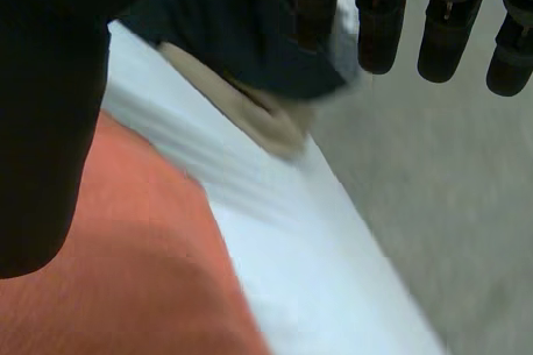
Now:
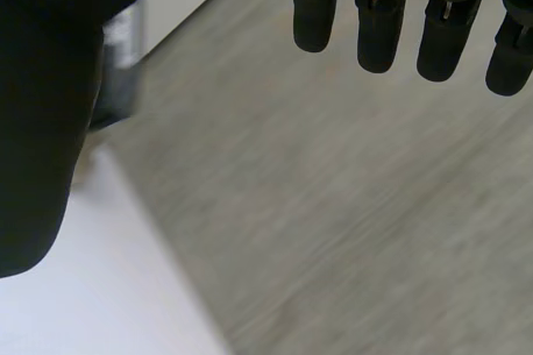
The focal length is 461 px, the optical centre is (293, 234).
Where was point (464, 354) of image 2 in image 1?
out of view
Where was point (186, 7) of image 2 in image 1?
out of view
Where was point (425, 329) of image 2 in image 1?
out of view
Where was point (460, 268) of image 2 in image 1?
out of view
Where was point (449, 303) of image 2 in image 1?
out of view
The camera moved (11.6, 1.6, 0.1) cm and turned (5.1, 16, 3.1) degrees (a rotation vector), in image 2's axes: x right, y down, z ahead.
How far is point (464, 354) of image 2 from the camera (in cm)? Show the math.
In image 1: out of view, so can't triangulate
Depth ≈ 57.0 cm
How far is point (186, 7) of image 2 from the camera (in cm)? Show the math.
In image 1: out of view, so can't triangulate
Depth ≈ 89.5 cm
